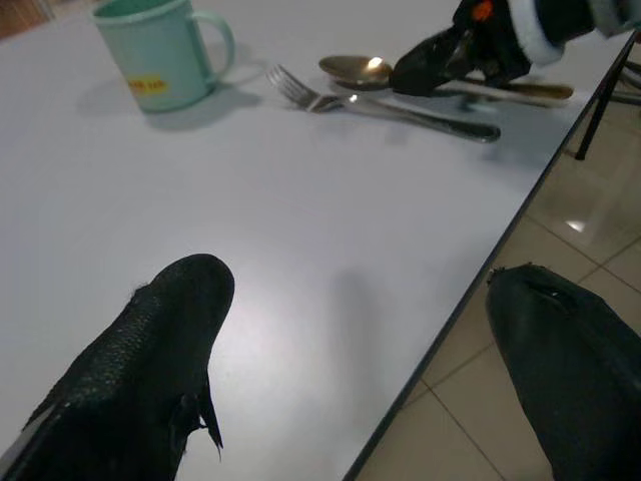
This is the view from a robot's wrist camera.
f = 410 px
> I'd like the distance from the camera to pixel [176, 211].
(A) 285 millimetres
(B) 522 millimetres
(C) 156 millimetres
A
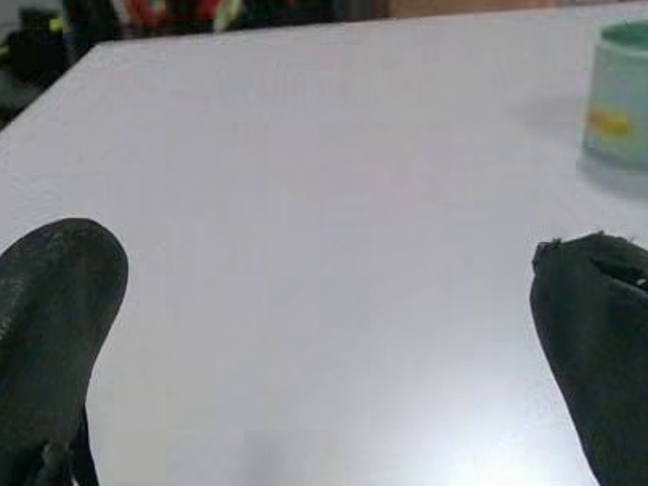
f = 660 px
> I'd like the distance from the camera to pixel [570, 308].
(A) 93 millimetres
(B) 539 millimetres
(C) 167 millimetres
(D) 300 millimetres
A
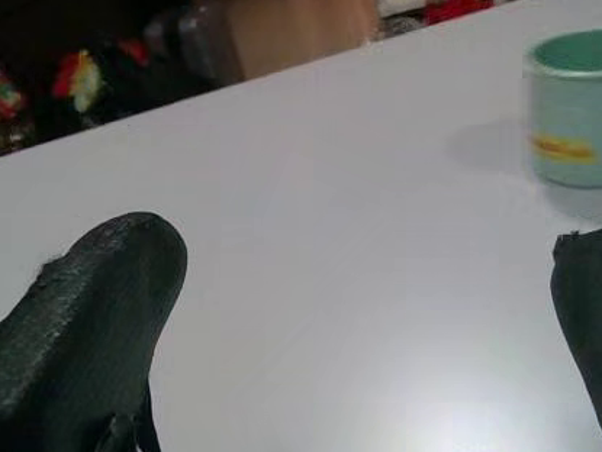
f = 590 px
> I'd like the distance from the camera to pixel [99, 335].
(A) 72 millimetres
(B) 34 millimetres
A
